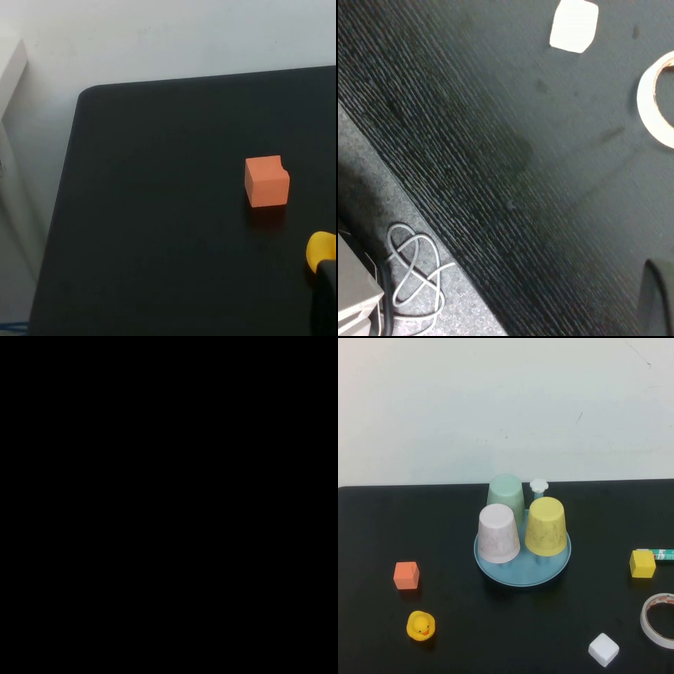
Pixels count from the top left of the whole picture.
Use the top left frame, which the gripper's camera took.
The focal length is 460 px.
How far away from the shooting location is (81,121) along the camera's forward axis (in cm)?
63.7

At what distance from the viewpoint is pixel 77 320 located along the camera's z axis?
0.388 meters

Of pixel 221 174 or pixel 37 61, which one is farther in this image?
pixel 37 61

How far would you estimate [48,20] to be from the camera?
682mm

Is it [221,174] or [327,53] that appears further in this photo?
[327,53]

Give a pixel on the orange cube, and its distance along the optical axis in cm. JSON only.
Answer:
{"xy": [267, 180], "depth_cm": 46.7}

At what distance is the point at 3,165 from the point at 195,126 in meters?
0.352

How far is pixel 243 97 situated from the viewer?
2.165ft

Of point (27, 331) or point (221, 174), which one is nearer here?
point (27, 331)

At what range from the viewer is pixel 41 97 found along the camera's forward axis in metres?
0.767

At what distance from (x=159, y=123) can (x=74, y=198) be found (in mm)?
172

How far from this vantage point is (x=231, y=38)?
0.696 m

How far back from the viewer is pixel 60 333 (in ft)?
1.245

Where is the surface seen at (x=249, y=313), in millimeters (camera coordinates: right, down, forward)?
(68, 121, 383)

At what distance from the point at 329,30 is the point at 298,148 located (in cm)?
23.8

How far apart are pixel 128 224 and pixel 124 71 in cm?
33.5

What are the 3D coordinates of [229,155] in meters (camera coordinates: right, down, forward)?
(0.074, -0.016, 0.555)

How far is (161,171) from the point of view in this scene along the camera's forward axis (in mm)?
539
